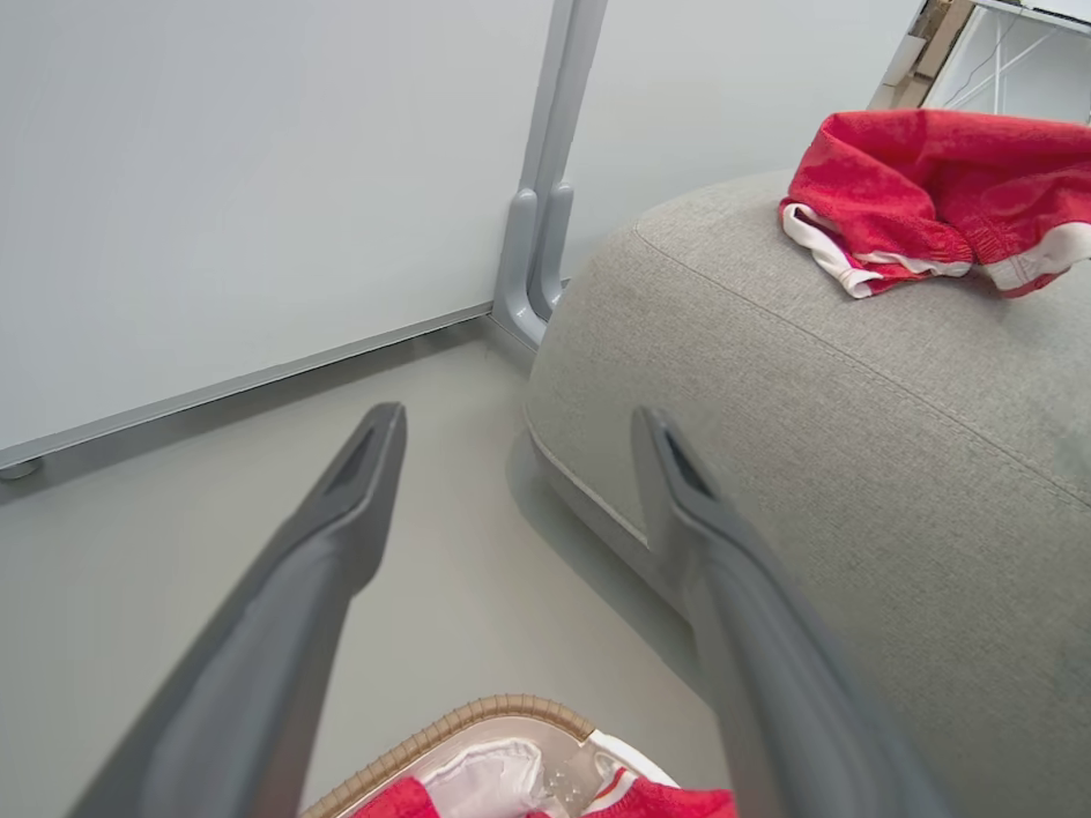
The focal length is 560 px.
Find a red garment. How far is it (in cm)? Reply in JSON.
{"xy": [939, 192], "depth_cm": 36.2}
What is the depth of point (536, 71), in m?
0.592
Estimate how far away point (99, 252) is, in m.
0.417
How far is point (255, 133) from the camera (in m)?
0.442
